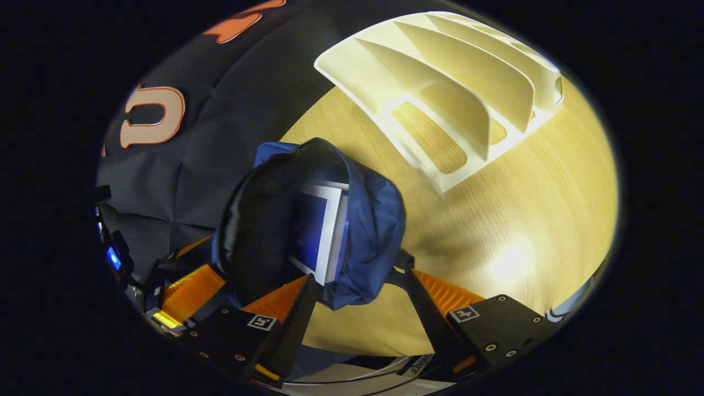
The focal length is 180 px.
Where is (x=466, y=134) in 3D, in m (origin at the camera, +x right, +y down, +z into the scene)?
(0.179, -0.122, 0.217)

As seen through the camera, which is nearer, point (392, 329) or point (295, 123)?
point (392, 329)

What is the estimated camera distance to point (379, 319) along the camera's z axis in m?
0.27

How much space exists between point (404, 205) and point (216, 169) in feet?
2.37

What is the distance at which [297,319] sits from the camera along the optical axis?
0.08 metres

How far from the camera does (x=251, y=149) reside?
0.56m

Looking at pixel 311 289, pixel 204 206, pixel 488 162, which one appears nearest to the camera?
pixel 311 289

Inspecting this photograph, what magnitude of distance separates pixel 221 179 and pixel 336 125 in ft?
1.84

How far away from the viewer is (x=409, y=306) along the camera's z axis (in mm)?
242

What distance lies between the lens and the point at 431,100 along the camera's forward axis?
24.7cm

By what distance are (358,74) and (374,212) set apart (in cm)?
26.6

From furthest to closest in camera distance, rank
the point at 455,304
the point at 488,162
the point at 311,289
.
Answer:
the point at 488,162
the point at 311,289
the point at 455,304

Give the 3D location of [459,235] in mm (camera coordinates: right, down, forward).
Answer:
(153, 53, 217)

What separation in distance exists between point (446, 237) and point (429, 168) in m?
0.12

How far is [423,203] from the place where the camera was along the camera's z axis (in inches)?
10.12

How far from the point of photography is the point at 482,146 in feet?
0.66

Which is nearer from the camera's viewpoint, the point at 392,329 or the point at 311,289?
the point at 311,289

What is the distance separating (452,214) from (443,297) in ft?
0.56

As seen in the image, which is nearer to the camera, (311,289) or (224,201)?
(311,289)

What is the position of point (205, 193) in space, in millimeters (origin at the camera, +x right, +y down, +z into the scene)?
(-595, -39, 528)

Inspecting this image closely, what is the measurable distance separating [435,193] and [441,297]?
0.19 meters

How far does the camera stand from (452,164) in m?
0.23

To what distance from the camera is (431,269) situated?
0.23 meters
